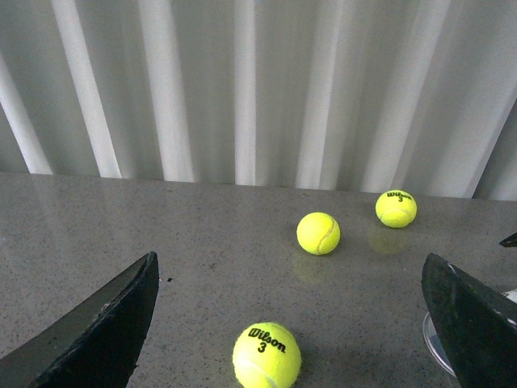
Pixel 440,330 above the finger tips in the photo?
No.

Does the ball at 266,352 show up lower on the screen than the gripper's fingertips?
Yes.

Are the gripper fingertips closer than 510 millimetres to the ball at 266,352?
Yes.

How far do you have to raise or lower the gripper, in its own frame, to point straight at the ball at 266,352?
206 millimetres down.

